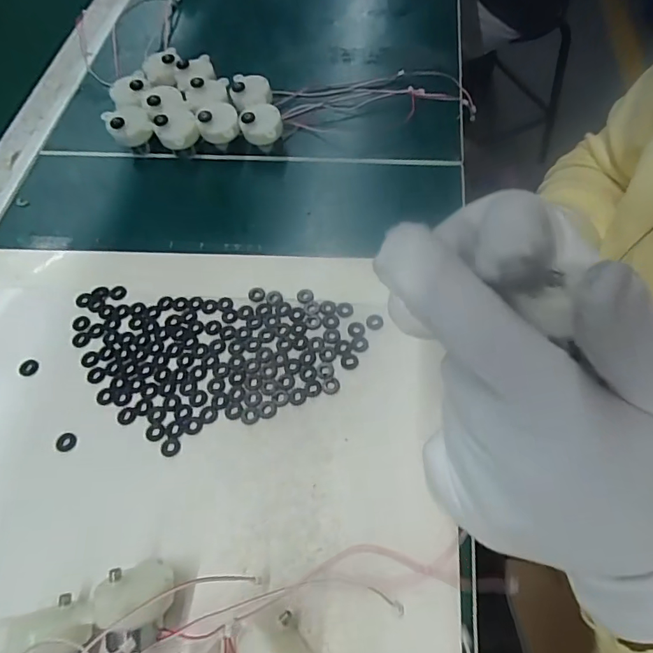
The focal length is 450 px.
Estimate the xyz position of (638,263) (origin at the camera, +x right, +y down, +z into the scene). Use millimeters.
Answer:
(166, -33, 222)

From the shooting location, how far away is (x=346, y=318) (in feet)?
0.960

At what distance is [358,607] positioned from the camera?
0.715 ft

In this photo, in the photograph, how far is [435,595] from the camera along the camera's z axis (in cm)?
21.4

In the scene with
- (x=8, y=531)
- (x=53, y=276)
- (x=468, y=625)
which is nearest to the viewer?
(x=468, y=625)

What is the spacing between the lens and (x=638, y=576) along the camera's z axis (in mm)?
148

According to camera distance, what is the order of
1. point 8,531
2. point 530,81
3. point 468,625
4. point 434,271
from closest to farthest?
point 434,271
point 468,625
point 8,531
point 530,81

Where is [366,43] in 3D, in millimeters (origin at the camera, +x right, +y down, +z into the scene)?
(41, -268, 425)

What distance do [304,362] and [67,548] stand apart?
0.154m

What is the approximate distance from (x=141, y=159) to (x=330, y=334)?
9.13 inches

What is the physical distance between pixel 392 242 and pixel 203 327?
19.0 cm

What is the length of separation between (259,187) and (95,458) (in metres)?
0.220

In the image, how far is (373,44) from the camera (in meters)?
0.424

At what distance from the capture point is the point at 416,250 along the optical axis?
0.142 metres

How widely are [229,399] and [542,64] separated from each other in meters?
1.475

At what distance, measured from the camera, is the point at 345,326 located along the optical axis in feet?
0.951

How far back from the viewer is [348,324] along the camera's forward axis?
290 mm

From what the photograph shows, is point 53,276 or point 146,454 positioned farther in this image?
point 53,276

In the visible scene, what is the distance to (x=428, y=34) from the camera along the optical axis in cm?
42.3

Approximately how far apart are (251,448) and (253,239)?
0.494 ft

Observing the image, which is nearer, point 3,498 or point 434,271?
point 434,271

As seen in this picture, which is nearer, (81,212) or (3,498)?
(3,498)

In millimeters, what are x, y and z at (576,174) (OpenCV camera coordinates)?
(192, -116, 325)
